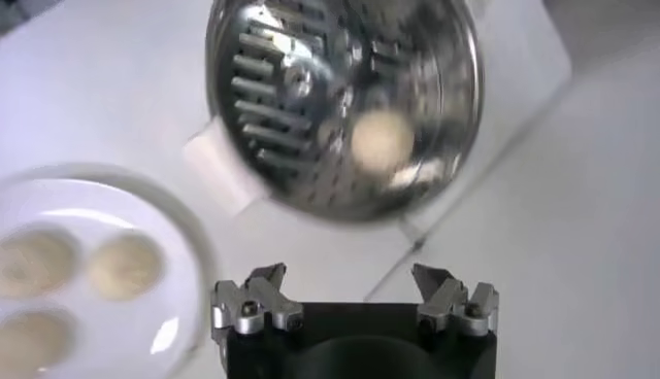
What's the 3D distance point column 113, row 158 to point column 322, row 325? (in cm)
40.1 centimetres
How much more distant from the viewpoint is point column 608, row 309 than point column 322, row 325? (in cm)
27.4 centimetres
How far off is point column 165, row 290 from whoever took this picture? (in cm)
43.8 centimetres
Tell me the distance from the viewpoint to point column 113, row 158. (in cm)
42.4 centimetres
From the viewpoint of this shot, is point column 11, row 118 under 90 centimetres away? (Y/N)
Y
Give the depth of point column 444, row 49 relative to the camera. (in cm)
40.6 centimetres
